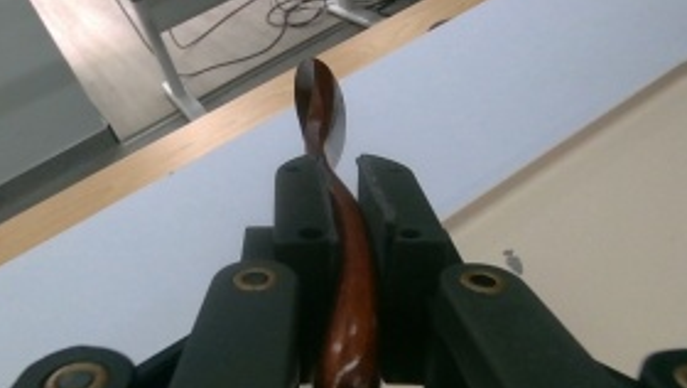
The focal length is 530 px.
<question>Range to the spoon at pixel 349,300? Answer in mm. Number only.</question>
<answer>85</answer>
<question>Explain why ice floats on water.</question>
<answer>Ice floats because water expands as it freezes, making ice less dense than liquid water.</answer>
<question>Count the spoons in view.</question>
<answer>There is one spoon in view.</answer>
<question>I'd like the distance from the camera to the point at 67,146. Answer in mm. Number only.</question>
<answer>1735</answer>
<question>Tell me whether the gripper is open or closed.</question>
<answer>Mostly closed, around an object</answer>
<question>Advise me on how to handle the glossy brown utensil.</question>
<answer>Grip the handle firmly but gently</answer>
<question>Now determine: the point at 450,202 or the point at 445,332, which is farther from the camera?</question>
<answer>point at 450,202</answer>
